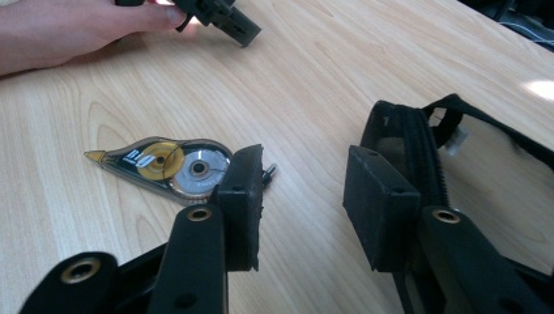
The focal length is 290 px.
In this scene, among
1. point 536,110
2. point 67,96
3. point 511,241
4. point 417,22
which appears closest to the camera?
point 511,241

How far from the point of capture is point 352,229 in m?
0.19

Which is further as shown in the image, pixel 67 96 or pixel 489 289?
pixel 67 96

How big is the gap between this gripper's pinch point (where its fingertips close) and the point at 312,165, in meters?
0.10

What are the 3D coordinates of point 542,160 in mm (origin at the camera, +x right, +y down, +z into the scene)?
(134, 2, 142)

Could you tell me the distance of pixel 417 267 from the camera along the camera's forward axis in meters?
0.07

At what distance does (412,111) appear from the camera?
0.16m

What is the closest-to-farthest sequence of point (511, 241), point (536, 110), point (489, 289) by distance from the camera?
1. point (489, 289)
2. point (511, 241)
3. point (536, 110)

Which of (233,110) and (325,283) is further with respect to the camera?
(233,110)

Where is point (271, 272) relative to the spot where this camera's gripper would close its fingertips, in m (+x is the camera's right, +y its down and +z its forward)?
(-0.012, 0.062, 0.056)

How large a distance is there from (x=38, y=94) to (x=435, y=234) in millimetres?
298

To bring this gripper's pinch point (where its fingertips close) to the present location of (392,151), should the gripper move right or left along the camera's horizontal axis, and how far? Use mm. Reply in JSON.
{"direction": "right", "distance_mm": 53}

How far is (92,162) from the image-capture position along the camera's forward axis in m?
0.20

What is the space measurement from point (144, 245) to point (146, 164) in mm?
52

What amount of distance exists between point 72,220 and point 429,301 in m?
0.20

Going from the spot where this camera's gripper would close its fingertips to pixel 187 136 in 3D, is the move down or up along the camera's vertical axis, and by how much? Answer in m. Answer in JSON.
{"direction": "up", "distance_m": 0.022}

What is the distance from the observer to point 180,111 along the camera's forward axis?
0.24 metres

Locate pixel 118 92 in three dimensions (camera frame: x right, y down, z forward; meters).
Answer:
(-0.137, -0.056, 0.244)

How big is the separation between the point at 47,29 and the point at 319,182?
0.25 meters

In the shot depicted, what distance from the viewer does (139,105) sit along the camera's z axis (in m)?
0.24

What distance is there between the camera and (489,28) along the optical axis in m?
0.36

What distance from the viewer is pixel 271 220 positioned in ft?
0.61

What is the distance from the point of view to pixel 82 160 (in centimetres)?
20.2

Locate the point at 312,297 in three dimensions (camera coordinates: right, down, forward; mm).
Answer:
(21, 81, 162)

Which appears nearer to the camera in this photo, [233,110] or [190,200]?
[190,200]

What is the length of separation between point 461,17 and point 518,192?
265mm

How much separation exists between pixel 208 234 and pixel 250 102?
0.643 feet
